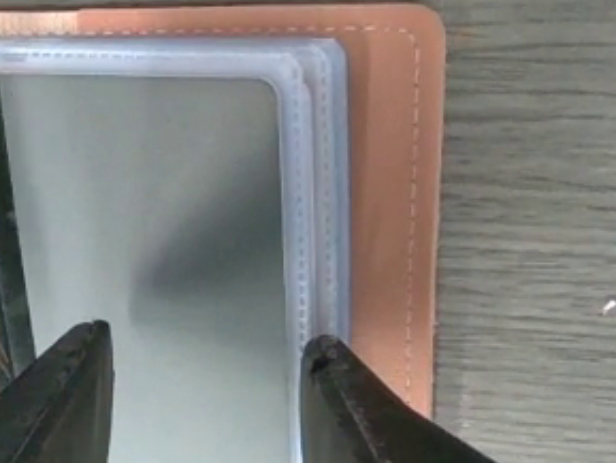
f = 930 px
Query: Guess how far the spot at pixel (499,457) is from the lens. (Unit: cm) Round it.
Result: Approx. 17 cm
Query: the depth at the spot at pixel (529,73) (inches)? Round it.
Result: Approx. 6 in
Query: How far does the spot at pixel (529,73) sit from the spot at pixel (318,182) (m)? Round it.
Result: Approx. 0.04 m
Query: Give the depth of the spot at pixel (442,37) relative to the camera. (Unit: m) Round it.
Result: Approx. 0.14 m
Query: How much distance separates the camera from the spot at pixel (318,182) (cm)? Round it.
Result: Approx. 14 cm
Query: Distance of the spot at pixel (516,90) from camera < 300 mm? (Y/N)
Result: Y
